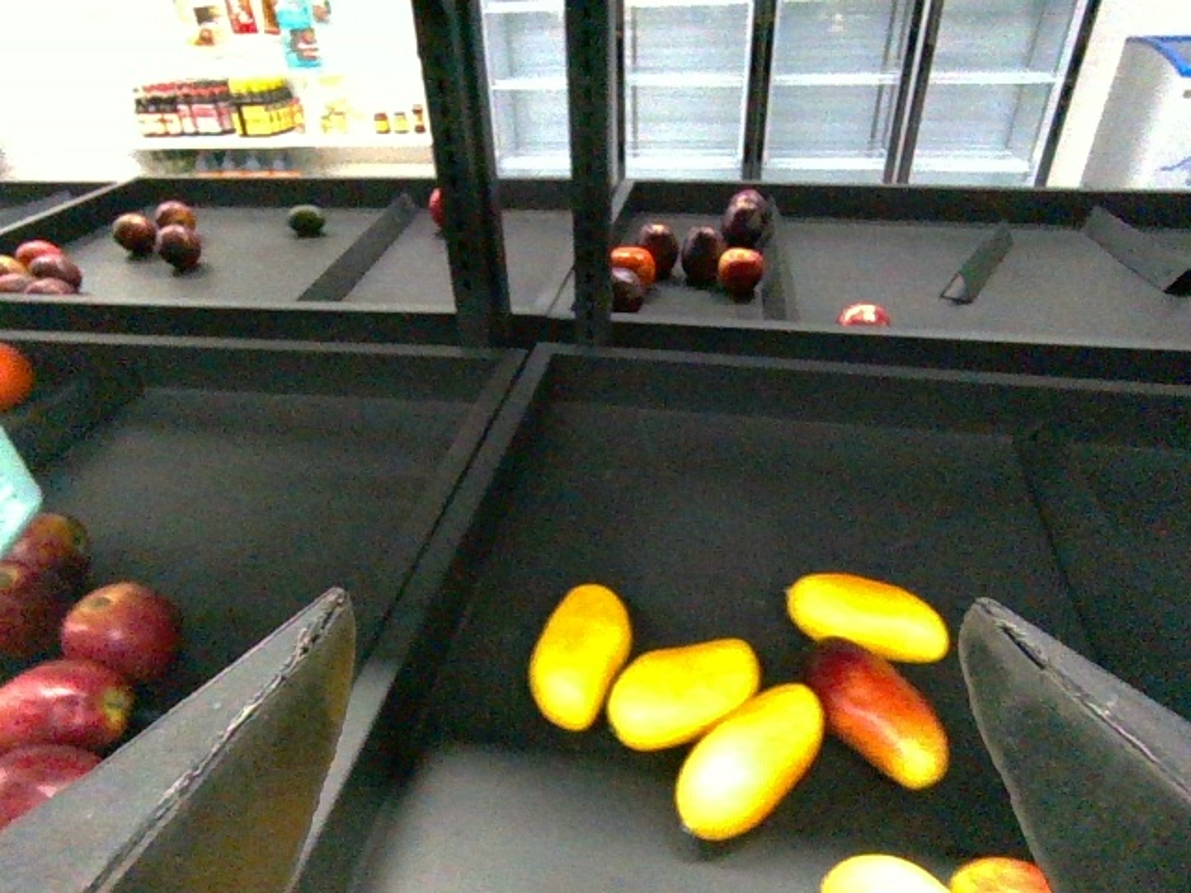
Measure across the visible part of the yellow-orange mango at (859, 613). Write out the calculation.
Actual size ≈ 12.2 cm
Opposite edges: (788, 596), (947, 636)
Size in the image = √((947 - 788)² + (636 - 596)²) = 164 px
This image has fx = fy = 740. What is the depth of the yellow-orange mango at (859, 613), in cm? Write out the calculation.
Distance from the camera = focal length × actual size / size in the image = 740 × 12.2 / 164 = 55.0 cm
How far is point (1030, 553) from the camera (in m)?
0.701
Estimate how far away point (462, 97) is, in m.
0.755
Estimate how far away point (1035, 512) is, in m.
0.755
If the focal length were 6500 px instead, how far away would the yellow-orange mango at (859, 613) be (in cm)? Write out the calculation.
Distance from the camera = focal length × actual size / size in the image = 6500 × 12.2 / 164 = 483.5 cm
